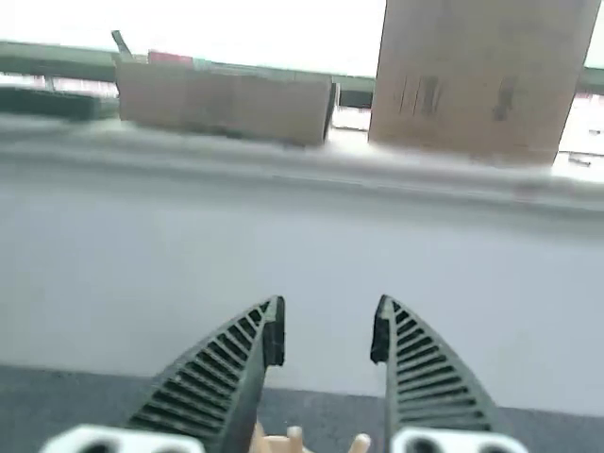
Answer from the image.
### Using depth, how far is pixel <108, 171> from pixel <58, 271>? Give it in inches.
5.3in

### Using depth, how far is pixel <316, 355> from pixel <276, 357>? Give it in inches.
14.6in

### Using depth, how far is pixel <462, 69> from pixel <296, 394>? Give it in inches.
15.1in

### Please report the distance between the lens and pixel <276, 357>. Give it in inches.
4.8in

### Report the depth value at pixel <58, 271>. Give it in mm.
459mm

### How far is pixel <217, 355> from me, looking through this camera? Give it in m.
0.103m

